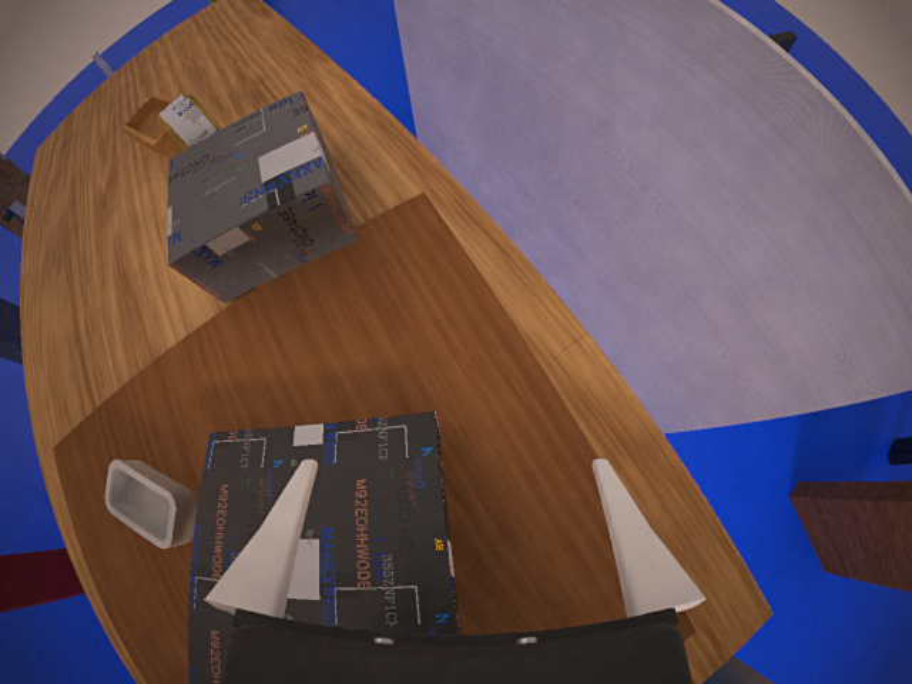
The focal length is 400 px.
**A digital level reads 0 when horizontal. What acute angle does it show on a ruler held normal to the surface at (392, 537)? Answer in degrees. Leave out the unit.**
67

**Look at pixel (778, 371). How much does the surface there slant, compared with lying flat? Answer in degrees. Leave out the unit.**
90

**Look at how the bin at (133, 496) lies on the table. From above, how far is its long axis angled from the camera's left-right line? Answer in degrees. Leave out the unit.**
14

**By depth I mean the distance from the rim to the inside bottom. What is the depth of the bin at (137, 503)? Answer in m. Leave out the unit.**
0.02

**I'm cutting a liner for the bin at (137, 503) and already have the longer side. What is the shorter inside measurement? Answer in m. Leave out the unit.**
0.03

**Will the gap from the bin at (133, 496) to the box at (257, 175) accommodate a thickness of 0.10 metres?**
yep

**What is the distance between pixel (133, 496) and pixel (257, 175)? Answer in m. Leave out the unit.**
0.26

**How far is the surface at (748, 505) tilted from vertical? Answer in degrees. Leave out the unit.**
90

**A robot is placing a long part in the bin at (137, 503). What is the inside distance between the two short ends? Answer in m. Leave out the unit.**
0.07

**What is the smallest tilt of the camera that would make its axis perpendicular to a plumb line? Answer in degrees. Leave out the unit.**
75

